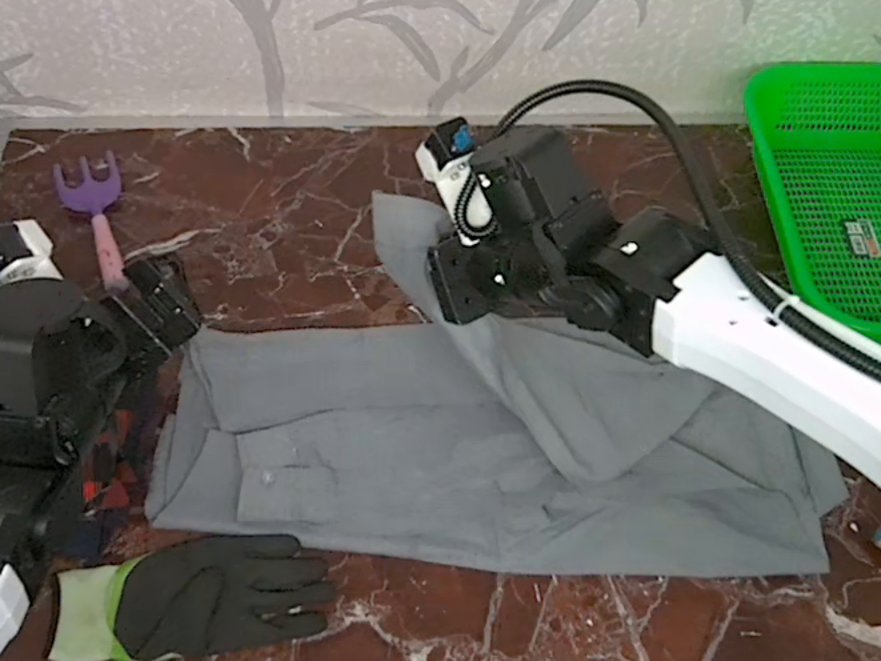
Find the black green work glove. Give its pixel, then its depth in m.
(235, 587), 0.858 m
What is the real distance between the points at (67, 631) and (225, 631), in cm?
13.7
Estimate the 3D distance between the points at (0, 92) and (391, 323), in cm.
59.8
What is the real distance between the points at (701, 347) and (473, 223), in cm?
21.5
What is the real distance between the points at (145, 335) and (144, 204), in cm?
51.1
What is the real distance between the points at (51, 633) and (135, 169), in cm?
55.0
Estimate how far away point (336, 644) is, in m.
0.85
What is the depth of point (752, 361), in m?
0.55
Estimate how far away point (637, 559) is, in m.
0.89
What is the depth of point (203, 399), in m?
0.98
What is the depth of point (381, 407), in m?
0.98
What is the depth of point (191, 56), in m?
1.22
